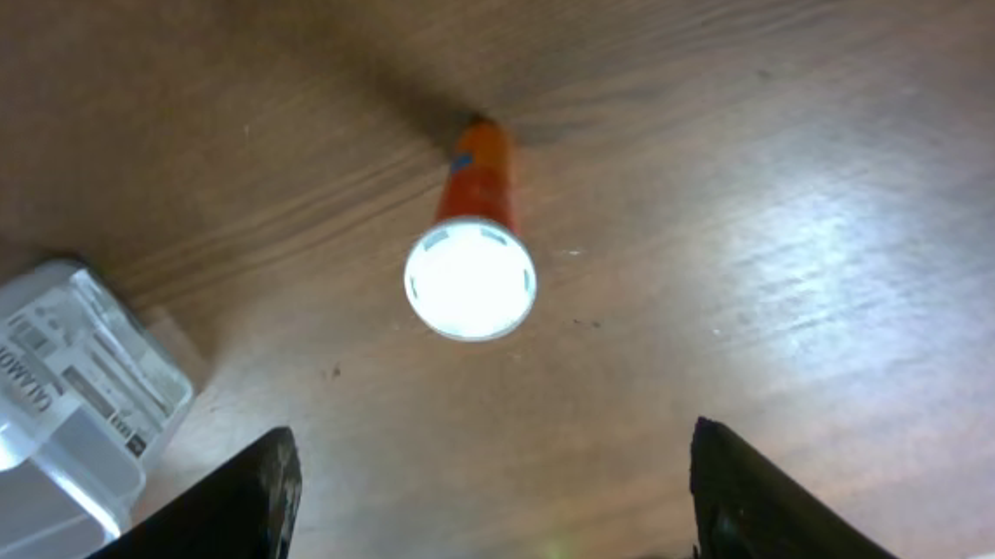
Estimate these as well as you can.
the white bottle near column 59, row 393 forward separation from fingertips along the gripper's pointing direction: 13.3 cm
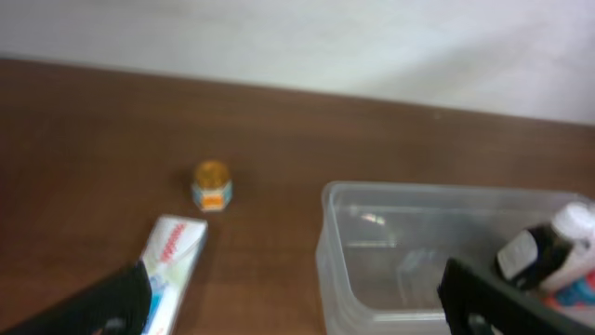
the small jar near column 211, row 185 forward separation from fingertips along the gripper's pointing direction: 22.6 cm
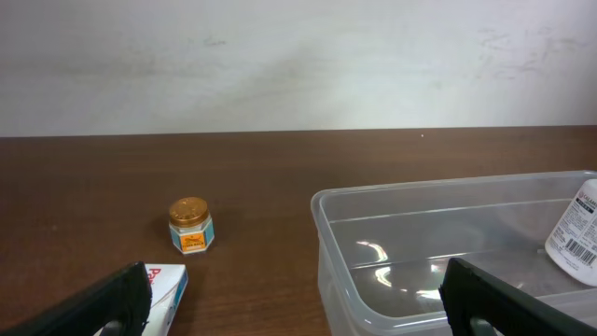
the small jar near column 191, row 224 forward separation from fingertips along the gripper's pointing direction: 17.8 cm
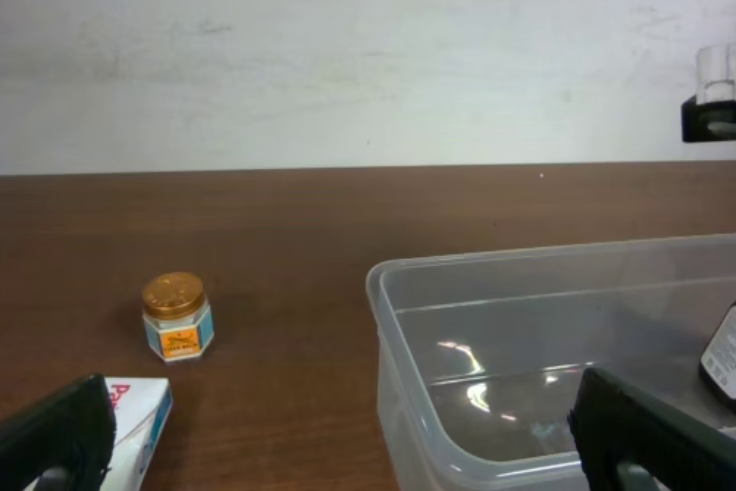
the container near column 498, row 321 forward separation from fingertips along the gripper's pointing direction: 17.0 cm
